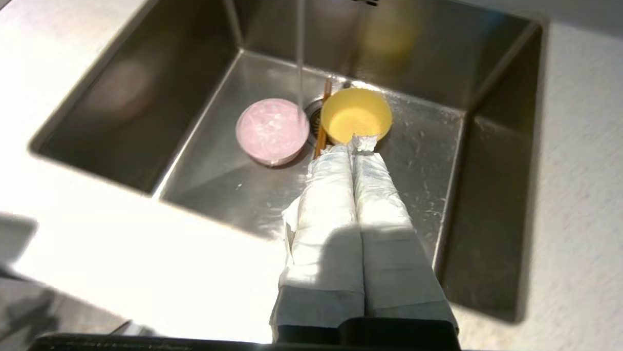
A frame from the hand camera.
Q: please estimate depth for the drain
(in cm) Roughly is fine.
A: 63 centimeters
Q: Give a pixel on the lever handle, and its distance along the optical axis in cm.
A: Not found
